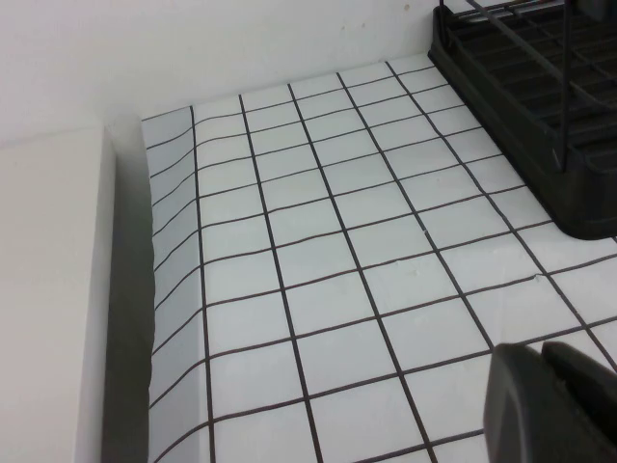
measured distance the spot at pixel x=165, y=260 to the spot at pixel x=46, y=248 (centimeters) ... 9.4
the spot at pixel x=202, y=222 distance from viewpoint (centimeters) ... 42.1
camera-to-spot at pixel x=165, y=260 distance (centimeters) ... 40.6
